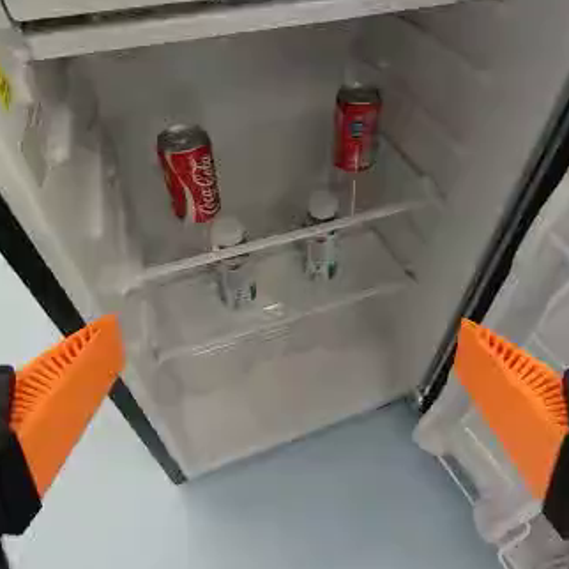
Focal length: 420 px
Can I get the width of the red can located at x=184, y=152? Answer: 2.1 in
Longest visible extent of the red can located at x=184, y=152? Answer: 4.4 in
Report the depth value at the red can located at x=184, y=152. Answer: 17.2 in
